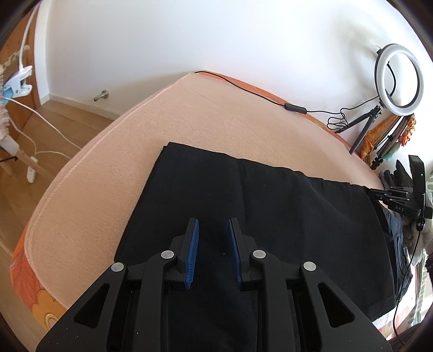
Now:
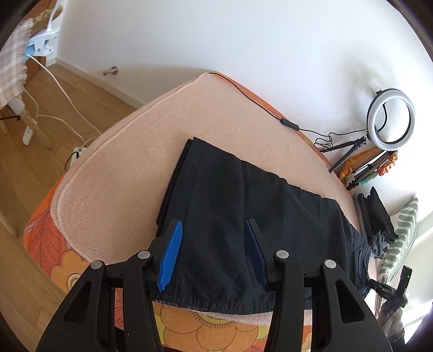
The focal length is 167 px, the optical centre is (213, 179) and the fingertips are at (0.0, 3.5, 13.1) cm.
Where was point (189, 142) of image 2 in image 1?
[163, 150]
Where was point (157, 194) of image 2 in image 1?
[121, 221]
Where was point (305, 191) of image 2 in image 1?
[329, 181]
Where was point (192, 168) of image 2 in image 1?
[166, 180]
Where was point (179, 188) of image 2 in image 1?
[146, 208]
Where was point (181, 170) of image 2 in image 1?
[151, 186]
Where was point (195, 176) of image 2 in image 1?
[170, 191]
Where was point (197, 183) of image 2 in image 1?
[173, 199]
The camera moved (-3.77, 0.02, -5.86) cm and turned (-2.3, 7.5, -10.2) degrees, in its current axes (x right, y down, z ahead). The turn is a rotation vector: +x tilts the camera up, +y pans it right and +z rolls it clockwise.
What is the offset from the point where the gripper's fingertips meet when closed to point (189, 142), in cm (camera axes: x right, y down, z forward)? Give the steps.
Match in image 1: (163, 150)
Lens distortion: small
With the camera's turn undone = (163, 150) rotated by (2.3, -7.5, 10.2) degrees = (145, 131)
Shift in x = 145 - 189 = -44 px
Pixels from centre = 145 - 213 = -68 px
Depth = (focal length * move right - pixels from centre * move ahead) / shift = (167 * (-3.77) - (-68) * (-5.86)) / (-44) = (-629.59 - 398.48) / (-44) = -1028.07 / (-44) = 23.4 cm
Right of the camera: about -3.5 cm
Down from the camera: about -5.3 cm
From the fingertips = (right, down, depth) - fingertips = (-3.5, -5.3, 23.4) - (0.0, 3.5, 13.1) = (-3.5, -8.8, 10.3) cm
Between the fingers? no
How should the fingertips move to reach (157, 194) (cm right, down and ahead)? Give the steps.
Match in image 1: (121, 221)
Lens distortion: too large to triangulate
Depth: about 17.1 cm
Right of the camera: about -6.1 cm
Down from the camera: about 1.5 cm
From the fingertips = (right, down, depth) - fingertips = (-6.1, 1.5, 17.1) - (0.0, 3.5, 13.1) = (-6.1, -2.0, 4.0) cm
Between the fingers? no
